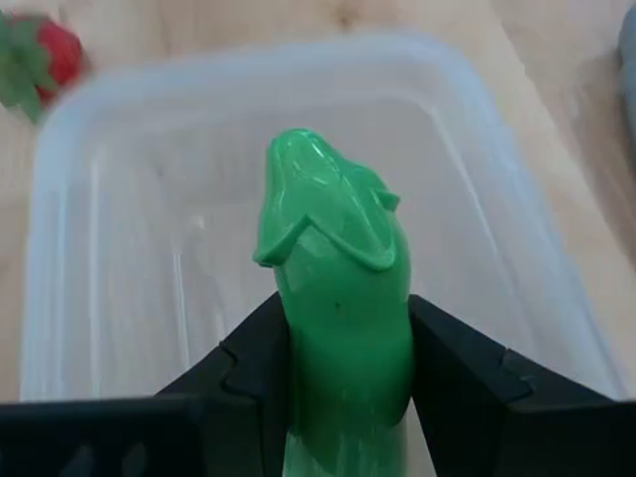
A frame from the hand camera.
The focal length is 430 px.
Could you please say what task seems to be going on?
Moving a green toy vegetable with a gripper, please note.

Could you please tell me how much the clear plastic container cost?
I'm sorry, but the photo can't tell me its price.

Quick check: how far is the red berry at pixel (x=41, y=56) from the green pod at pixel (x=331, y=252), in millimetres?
Roughly 156mm.

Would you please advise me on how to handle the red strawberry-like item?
Please grip it gently.

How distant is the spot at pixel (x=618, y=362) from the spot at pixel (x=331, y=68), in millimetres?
Roughly 137mm.

